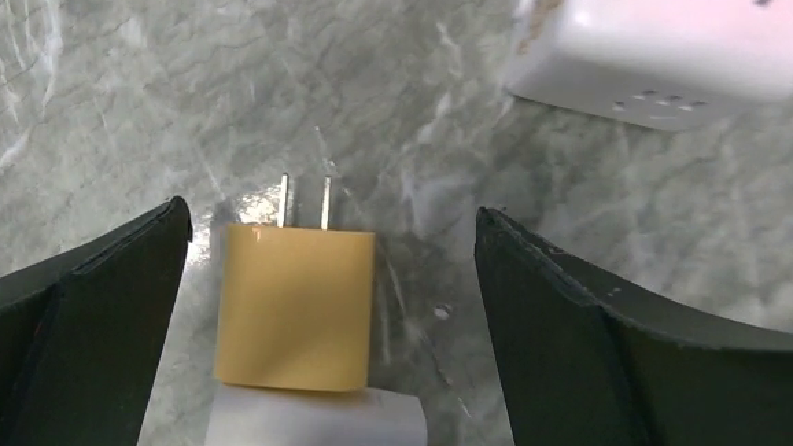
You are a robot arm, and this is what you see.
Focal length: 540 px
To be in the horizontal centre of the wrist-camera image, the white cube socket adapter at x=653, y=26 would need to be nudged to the left.
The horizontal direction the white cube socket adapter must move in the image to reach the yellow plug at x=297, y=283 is left.
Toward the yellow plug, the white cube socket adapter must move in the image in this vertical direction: down.
